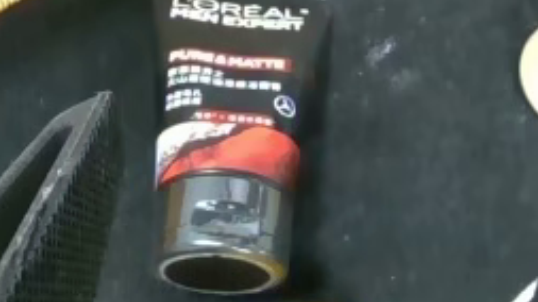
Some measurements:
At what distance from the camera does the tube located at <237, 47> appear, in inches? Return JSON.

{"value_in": 10.7}

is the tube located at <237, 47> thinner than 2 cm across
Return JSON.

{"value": false}

